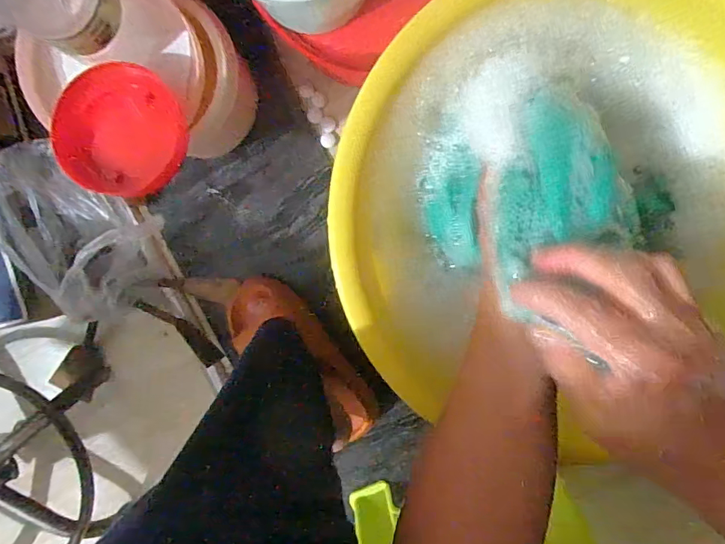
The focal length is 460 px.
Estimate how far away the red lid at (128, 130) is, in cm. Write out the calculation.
Edges: (49, 130), (189, 130)
True span ≈ 12.7 cm
Span in the image = 189 - 49 = 140 px
Distance from the camera = focal length × true span / span in the image = 460 × 12.7 / 140 = 41.7 cm
